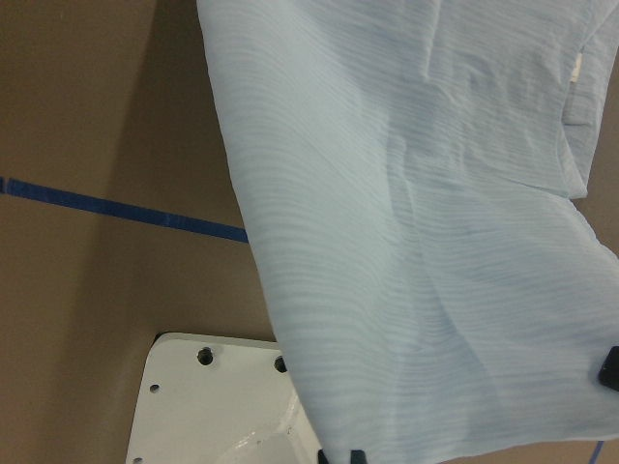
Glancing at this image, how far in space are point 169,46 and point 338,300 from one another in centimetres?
19.7

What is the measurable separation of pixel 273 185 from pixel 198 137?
0.094m

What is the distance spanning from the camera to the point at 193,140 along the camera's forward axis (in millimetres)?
302

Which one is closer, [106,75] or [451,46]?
[106,75]

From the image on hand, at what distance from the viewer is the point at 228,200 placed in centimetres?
31.8

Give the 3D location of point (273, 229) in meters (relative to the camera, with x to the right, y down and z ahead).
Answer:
(-0.018, -0.003, 0.220)

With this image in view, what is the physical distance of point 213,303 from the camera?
331mm

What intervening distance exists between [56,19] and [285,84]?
145 mm

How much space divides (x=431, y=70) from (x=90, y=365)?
330 mm

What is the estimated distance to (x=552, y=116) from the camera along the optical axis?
39.5cm

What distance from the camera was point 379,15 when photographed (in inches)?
12.70

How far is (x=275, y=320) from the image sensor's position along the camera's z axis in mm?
203

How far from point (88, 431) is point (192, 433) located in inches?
2.89

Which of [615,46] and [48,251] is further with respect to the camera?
[615,46]

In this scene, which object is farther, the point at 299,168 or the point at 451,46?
the point at 451,46

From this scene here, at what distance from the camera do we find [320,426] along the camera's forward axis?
0.520ft

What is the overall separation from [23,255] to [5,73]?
11.0 centimetres

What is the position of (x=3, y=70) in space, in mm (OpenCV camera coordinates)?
(-178, -96, 260)

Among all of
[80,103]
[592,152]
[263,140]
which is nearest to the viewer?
[263,140]

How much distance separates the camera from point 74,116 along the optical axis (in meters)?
0.278

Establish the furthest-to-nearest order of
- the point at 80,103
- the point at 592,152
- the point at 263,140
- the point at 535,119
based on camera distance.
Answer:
the point at 592,152 > the point at 535,119 > the point at 80,103 > the point at 263,140

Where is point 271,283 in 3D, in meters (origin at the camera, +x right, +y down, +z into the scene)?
(-0.018, 0.023, 0.209)

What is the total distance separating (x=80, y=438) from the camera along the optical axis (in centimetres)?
32.2
